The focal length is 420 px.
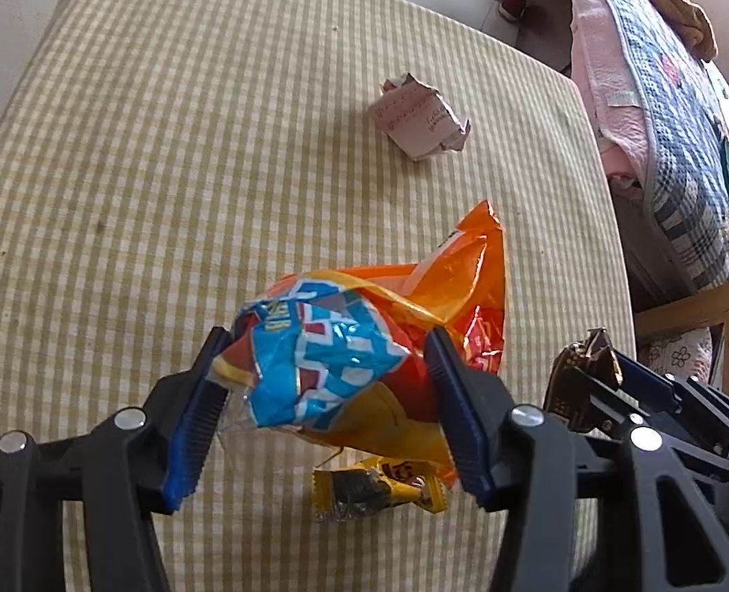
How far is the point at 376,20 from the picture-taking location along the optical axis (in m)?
0.315

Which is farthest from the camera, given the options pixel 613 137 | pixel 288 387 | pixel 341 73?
pixel 613 137

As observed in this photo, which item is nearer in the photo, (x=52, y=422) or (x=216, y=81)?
(x=52, y=422)

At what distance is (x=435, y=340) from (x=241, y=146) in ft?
0.614

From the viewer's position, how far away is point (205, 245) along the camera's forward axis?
21.6 centimetres

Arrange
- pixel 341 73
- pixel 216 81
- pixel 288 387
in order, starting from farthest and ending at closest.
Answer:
1. pixel 341 73
2. pixel 216 81
3. pixel 288 387

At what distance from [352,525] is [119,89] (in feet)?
0.962

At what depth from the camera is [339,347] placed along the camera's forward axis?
10.2 centimetres

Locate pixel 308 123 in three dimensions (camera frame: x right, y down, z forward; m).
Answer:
(-0.036, -0.113, 0.261)

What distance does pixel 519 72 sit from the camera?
1.263 feet

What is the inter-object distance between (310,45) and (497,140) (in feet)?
0.578

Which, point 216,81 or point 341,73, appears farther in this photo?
point 341,73

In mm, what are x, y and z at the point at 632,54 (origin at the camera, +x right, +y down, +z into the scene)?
(477, -386, 532)

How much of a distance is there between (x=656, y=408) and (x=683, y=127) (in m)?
0.580

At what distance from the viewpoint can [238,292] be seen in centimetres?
21.8

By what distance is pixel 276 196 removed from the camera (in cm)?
24.0

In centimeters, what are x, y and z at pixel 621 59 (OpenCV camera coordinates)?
(44.7, -37.1, 53.3)

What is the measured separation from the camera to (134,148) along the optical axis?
8.09 inches

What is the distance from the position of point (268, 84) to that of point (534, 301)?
0.821 ft

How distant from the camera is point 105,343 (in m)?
0.183

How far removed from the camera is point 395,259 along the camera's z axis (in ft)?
0.867

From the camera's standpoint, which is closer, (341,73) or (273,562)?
(273,562)

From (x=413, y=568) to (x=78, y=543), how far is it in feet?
0.622
